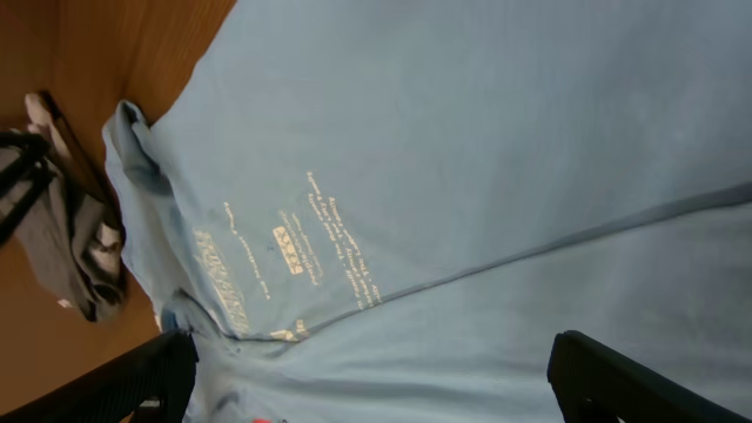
1. Would lining up on the blue cloth near (x=393, y=140) mean heading right? True or false?
true
2. Please estimate how far the blue cloth near (x=393, y=140) lies ahead of the gripper tips along its pointing axis.
5.8 inches
